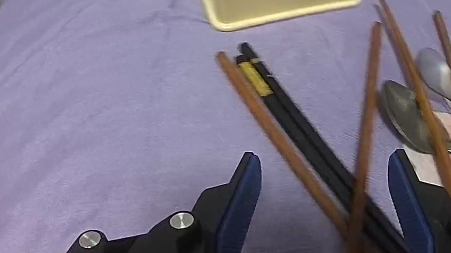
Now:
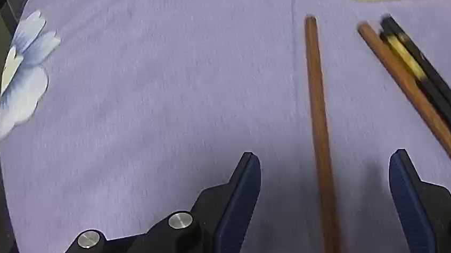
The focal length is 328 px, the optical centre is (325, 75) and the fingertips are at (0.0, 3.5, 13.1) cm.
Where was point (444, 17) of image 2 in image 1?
[307, 35]
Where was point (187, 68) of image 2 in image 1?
[80, 106]
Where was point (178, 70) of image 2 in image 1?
[74, 108]
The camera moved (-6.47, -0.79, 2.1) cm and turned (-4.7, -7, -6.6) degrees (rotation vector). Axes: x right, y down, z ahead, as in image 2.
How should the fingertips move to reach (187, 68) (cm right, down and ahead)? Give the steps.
Same point in image 1: (80, 106)
Lens distortion: too large to triangulate
Estimated depth ≈ 16.7 cm
Right of the camera ≈ -7.5 cm
Down from the camera ≈ -0.4 cm
Offset = (right, down, depth) - fingertips = (-7.5, -0.4, 16.7) - (0.0, 3.5, 13.1) = (-7.5, -3.9, 3.6) cm
Is that point where the fingertips would close? no
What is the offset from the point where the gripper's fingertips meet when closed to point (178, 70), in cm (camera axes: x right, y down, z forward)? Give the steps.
Same point in image 1: (74, 108)
Lens distortion: too large to triangulate
Estimated depth ≈ 16.5 cm
Right of the camera ≈ -8.0 cm
Down from the camera ≈ -0.3 cm
Offset = (right, down, depth) - fingertips = (-8.0, -0.3, 16.5) - (0.0, 3.5, 13.1) = (-8.0, -3.8, 3.4) cm
Is that point where the fingertips would close? no
